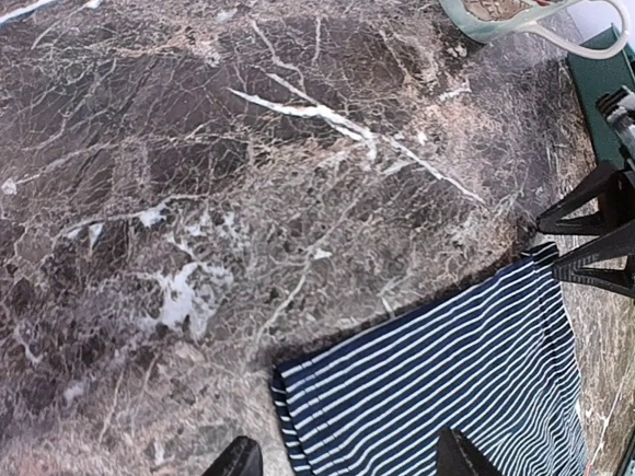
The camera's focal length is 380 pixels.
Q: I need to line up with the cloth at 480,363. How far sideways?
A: 0.080 m right, approximately.
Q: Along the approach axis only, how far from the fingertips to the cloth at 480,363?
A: Still 0.101 m.
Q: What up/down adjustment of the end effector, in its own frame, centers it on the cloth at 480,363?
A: You'd move 0.057 m down.
